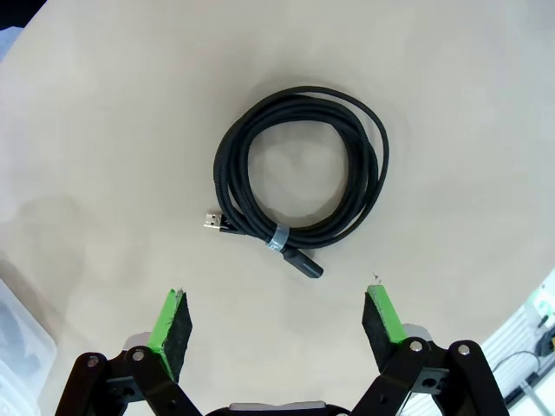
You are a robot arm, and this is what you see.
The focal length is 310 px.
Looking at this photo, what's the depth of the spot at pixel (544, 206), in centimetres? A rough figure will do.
Approximately 28 cm.

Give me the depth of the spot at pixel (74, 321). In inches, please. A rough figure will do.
Approximately 10 in.

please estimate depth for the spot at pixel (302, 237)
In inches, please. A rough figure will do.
Approximately 9 in.

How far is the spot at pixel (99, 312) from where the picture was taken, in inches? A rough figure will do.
Approximately 10 in.

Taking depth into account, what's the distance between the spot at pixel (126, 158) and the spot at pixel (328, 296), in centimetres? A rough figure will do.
Approximately 21 cm.

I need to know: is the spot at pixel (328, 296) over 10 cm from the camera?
Yes.

